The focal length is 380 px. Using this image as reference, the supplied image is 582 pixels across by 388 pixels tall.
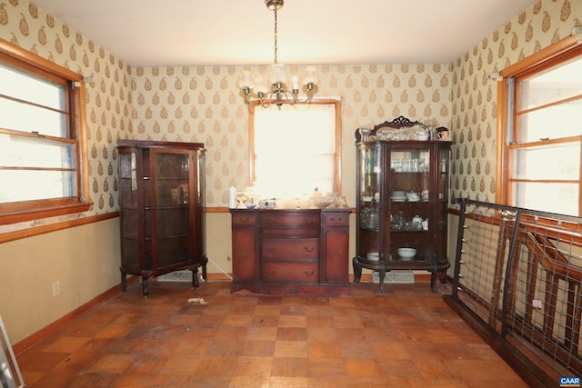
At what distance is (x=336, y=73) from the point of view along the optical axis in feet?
15.2

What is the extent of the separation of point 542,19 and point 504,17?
416 mm

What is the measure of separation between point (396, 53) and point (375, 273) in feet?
8.53

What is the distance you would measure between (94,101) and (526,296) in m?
4.29

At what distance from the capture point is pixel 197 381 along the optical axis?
2.44m

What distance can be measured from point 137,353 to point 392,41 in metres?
3.66

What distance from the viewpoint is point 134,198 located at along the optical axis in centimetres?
400

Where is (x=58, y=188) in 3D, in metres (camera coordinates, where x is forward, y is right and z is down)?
(3.41, -2.10, -0.05)

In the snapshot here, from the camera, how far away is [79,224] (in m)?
3.58

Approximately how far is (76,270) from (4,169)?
1.19 m

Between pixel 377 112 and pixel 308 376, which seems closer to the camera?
pixel 308 376

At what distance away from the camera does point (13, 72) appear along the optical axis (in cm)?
290

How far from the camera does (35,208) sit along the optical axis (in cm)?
306

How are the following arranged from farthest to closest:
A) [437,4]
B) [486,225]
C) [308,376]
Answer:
[486,225], [437,4], [308,376]

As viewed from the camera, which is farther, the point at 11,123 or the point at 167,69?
the point at 167,69

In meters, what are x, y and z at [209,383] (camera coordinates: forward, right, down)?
(2.41, -0.52, 1.22)

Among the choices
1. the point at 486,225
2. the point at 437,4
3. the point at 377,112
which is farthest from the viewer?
the point at 377,112

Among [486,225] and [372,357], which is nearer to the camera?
[372,357]

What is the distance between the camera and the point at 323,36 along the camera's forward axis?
12.2ft

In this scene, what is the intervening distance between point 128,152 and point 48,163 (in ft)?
2.72

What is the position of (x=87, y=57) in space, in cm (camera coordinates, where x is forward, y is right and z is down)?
(375, -202, -136)

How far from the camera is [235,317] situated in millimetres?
3500

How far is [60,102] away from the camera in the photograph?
347 centimetres
